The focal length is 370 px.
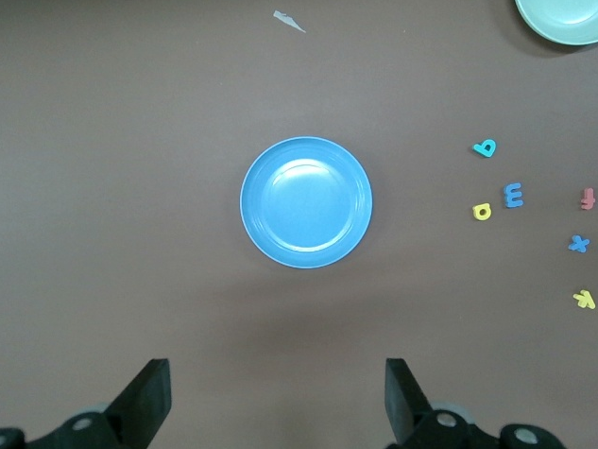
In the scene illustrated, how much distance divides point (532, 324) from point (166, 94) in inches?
27.04

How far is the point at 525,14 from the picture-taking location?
1.701 ft

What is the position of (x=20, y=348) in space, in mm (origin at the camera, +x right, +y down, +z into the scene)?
(-457, 203, 596)

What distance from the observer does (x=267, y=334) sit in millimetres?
593

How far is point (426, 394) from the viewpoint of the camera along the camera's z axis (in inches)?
23.73

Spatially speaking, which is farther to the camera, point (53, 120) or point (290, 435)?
point (290, 435)

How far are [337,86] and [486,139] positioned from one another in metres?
0.243

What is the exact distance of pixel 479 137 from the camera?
0.561 m

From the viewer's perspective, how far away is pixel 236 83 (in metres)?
0.554

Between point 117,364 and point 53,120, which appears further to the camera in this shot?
point 117,364

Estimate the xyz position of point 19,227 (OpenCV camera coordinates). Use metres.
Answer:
(-0.442, 0.005, 0.576)

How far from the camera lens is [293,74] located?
55.2 centimetres

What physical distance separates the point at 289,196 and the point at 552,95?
430 mm

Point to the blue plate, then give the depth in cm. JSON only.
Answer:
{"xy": [307, 201], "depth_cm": 56.6}

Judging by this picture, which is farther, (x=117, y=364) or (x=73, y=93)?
(x=117, y=364)

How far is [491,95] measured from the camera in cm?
55.5

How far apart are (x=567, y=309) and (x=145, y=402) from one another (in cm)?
67.8

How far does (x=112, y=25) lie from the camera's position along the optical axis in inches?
21.46
